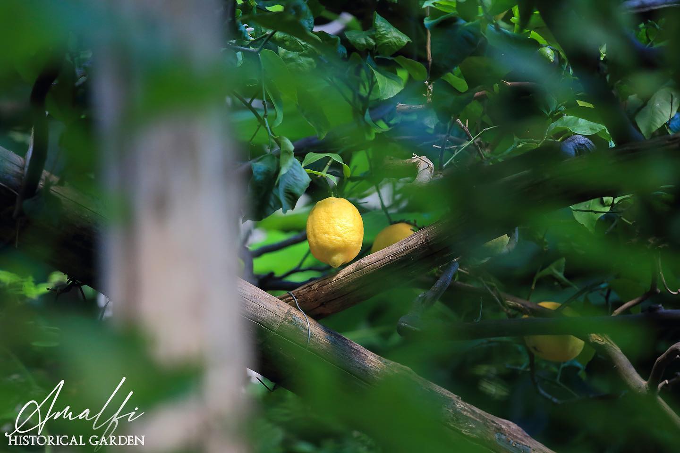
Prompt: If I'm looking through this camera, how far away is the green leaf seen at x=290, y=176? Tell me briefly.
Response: Estimated at 92.2 cm.

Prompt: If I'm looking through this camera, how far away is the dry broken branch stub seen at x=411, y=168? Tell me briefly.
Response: Estimated at 92.2 cm.

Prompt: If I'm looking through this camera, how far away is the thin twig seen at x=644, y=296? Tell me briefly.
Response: Estimated at 104.7 cm.

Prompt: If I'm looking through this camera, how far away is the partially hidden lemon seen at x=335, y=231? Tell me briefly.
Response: Estimated at 99.9 cm.

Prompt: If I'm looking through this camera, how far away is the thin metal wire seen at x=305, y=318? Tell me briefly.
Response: Estimated at 97.3 cm.

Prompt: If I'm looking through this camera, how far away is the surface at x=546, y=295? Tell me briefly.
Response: Estimated at 130.4 cm.

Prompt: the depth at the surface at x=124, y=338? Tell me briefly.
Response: Approximately 42.9 cm.

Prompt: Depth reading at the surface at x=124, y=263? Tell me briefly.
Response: Roughly 43.8 cm from the viewpoint.

